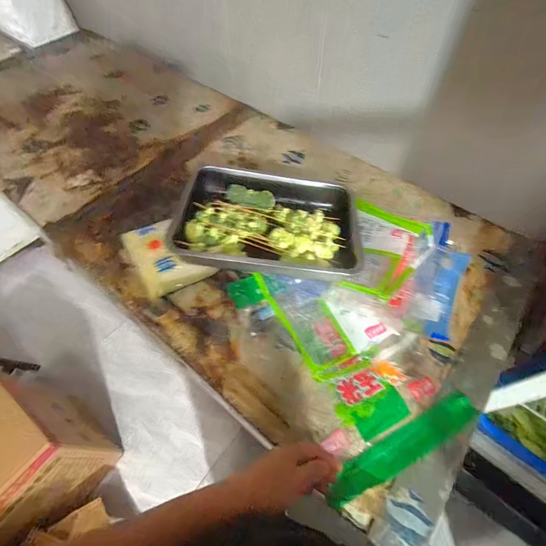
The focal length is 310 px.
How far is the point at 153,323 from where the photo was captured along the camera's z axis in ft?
2.20

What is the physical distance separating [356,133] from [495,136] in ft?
1.47

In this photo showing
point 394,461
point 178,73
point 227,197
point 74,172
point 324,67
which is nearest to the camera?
point 394,461

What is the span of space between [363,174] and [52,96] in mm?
1155

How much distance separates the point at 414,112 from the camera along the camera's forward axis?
1.03 m

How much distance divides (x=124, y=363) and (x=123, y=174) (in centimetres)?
106.0

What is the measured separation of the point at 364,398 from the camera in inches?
23.10

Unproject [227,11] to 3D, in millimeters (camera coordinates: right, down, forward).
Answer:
(-163, -949, 1117)

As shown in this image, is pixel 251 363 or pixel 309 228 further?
pixel 309 228

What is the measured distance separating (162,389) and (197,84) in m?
1.27

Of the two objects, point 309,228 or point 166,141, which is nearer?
point 309,228

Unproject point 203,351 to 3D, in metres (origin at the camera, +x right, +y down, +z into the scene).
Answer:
(-0.144, 0.161, 0.647)

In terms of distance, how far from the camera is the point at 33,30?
140.6 cm

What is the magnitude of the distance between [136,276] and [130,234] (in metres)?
0.10

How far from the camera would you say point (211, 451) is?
4.467 ft

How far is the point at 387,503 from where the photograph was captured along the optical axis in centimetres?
49.7

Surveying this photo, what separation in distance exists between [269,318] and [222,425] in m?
0.95

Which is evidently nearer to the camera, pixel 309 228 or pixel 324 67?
pixel 309 228

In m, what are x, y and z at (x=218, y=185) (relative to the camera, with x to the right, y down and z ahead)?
(-0.129, -0.210, 0.741)

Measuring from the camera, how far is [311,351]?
619 millimetres

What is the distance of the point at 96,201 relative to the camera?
2.876 ft

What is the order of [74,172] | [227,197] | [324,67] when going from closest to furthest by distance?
[227,197] < [74,172] < [324,67]

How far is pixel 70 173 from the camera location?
2.992 feet
